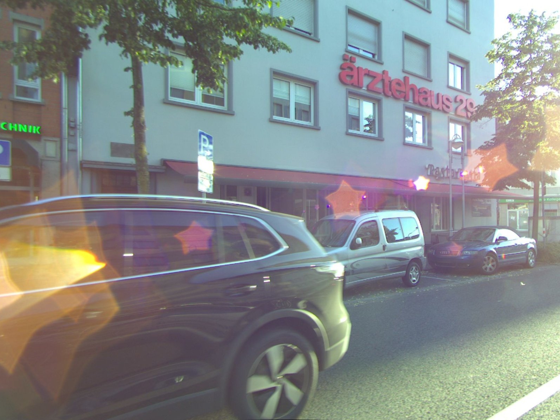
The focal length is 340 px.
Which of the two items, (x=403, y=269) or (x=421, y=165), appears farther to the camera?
(x=421, y=165)

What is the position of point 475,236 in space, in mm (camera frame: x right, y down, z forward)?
(5997, 783, 10414)

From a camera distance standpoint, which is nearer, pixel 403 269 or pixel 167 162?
pixel 403 269

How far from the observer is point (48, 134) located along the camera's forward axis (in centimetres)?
800

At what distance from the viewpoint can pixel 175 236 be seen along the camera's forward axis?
2335 millimetres

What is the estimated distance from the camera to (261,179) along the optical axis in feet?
29.1

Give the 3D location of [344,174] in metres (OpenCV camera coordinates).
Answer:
(2.35, -1.23, 12.46)

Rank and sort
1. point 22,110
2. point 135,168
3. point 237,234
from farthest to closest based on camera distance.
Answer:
point 22,110 > point 135,168 > point 237,234

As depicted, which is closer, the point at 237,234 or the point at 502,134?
the point at 237,234

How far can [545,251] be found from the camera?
12.3 metres

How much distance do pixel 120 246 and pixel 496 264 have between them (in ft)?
39.3

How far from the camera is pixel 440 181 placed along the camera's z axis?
16.1 metres

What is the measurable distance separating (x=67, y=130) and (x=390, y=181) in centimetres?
1047

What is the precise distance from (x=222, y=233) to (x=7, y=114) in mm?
6943

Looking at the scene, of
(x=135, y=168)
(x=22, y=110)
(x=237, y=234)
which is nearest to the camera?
(x=237, y=234)

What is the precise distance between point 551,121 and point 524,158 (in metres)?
2.53

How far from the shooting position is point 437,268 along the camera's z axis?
34.4 feet

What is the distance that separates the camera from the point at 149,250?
3.17m

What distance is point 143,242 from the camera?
258cm

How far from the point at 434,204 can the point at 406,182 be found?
696 centimetres

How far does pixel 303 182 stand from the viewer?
9.58m

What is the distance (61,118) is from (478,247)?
11.2m

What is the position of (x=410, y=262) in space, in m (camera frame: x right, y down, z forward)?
(3.06, 1.18, 8.00)
